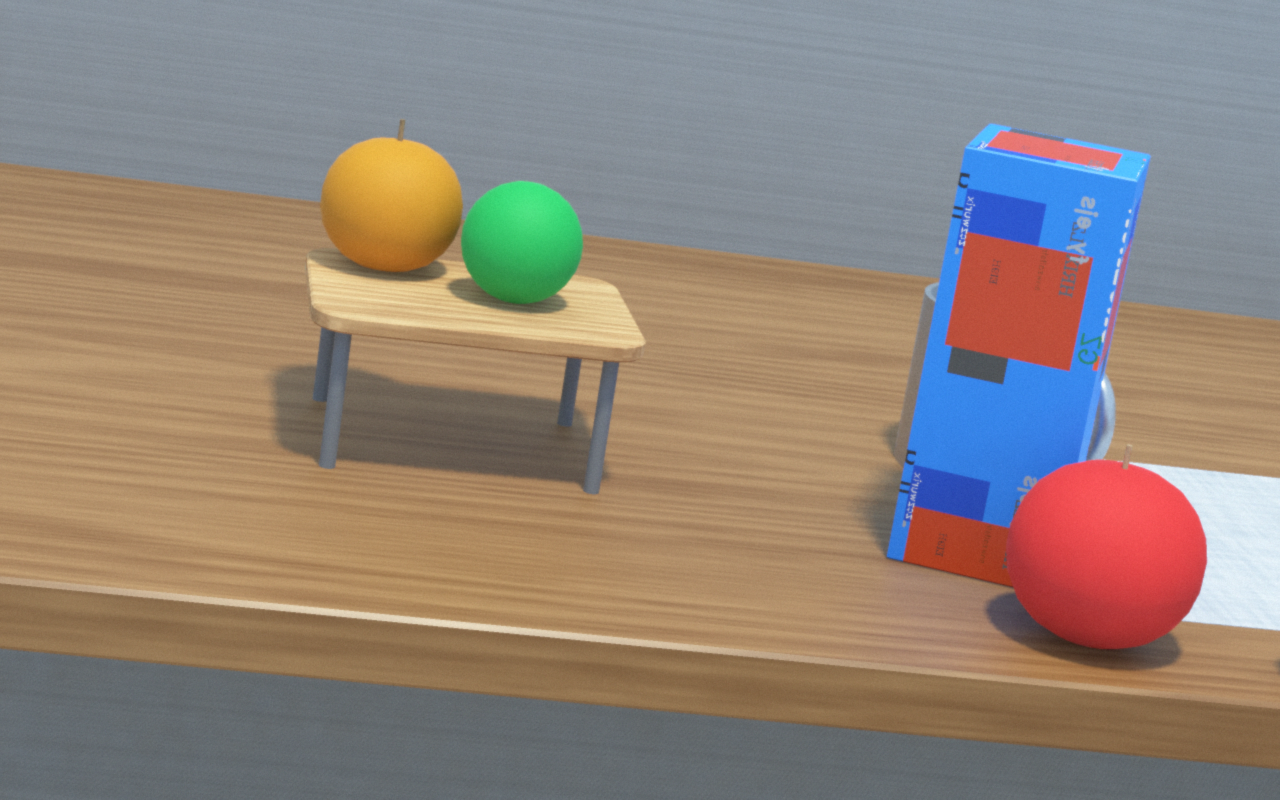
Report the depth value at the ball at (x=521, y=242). About 115.4cm.
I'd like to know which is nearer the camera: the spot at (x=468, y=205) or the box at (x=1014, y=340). Closer: the box at (x=1014, y=340)
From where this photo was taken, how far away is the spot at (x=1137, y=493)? It's about 104.7cm away.
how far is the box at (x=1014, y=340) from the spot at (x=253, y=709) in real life Close to 81.6cm.
